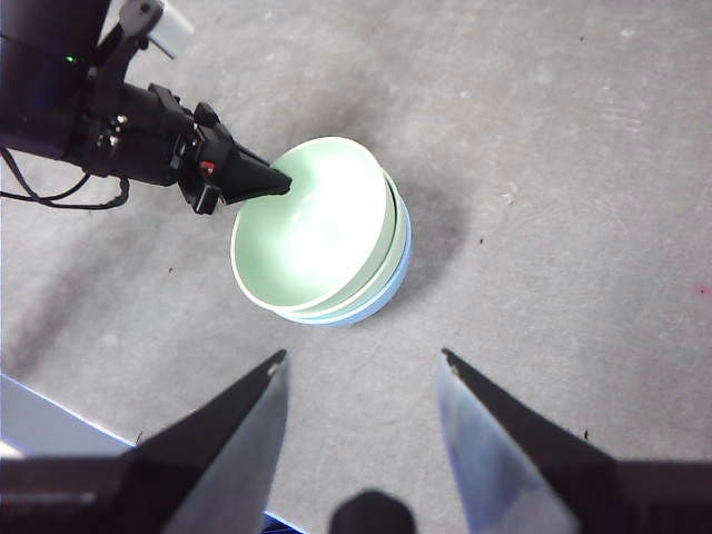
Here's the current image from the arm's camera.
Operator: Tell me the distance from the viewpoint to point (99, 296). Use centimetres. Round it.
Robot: 51 centimetres
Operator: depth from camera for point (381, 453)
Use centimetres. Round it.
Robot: 37 centimetres
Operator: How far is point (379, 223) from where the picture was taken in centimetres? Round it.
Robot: 33 centimetres
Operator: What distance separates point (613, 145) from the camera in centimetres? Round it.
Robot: 43 centimetres
